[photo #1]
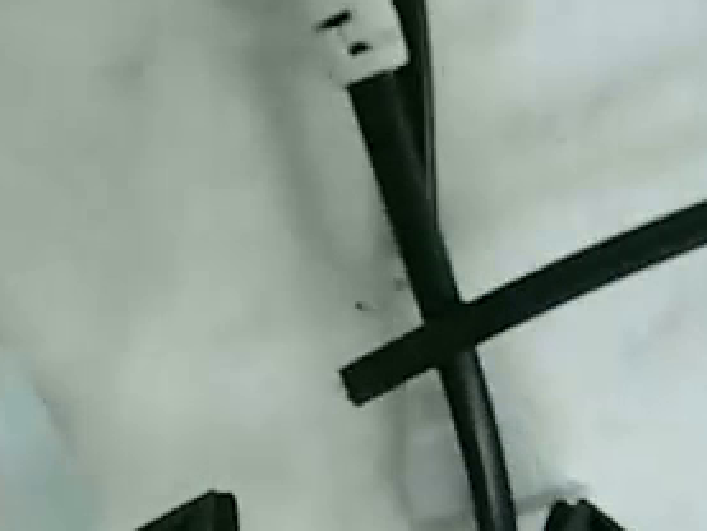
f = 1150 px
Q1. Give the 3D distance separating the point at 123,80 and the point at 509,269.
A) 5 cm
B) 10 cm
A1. A

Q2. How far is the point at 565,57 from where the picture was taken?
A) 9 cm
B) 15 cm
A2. B

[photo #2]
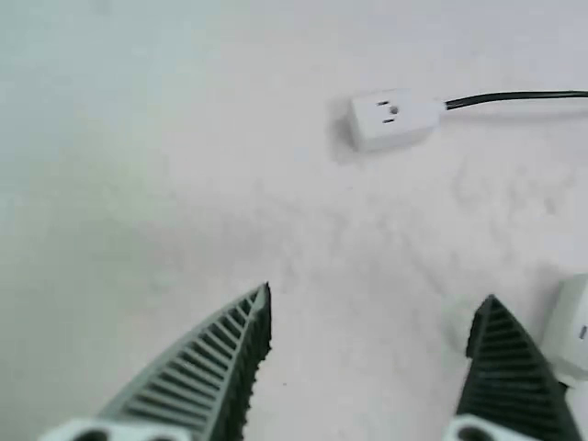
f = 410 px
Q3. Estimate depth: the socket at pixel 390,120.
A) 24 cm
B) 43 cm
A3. A

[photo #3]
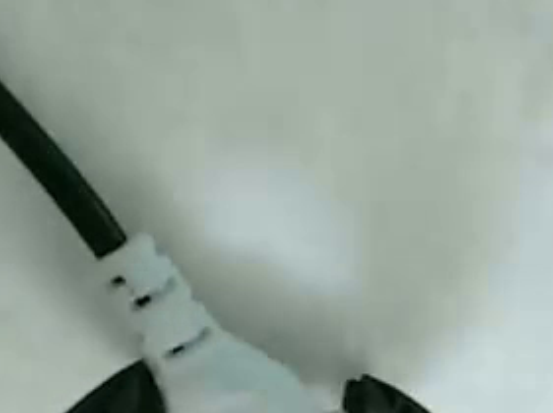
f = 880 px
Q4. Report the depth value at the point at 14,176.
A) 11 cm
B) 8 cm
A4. A

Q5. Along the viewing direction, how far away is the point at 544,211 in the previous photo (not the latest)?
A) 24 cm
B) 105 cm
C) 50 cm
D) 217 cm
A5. A

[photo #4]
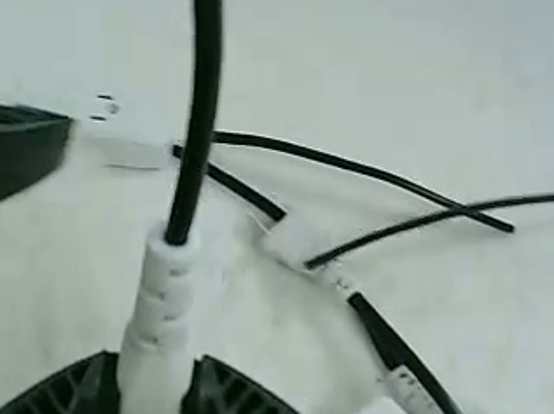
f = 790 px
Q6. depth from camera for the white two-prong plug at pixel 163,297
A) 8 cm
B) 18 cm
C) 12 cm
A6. C

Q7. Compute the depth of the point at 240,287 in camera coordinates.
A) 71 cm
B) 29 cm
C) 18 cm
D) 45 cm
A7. B

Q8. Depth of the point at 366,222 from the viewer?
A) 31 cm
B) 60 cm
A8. A

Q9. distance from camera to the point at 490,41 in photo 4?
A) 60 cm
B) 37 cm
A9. B

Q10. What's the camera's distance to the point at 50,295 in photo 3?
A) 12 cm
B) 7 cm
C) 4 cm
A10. A

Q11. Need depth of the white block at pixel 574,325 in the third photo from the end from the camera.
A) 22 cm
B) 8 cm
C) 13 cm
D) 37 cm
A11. A

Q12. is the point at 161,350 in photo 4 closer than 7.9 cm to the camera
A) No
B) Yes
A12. A

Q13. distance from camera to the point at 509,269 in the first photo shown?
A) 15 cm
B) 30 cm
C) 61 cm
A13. A

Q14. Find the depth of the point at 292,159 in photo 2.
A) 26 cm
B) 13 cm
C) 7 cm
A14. A

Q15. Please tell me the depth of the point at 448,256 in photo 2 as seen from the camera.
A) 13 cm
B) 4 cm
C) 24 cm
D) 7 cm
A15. C

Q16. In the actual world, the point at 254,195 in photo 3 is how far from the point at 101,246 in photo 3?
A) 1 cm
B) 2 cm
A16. B

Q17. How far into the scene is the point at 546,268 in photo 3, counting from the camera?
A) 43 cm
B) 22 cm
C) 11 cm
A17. C

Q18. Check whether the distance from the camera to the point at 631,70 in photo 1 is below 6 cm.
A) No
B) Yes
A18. A

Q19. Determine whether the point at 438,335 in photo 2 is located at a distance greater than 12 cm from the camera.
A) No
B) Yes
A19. B

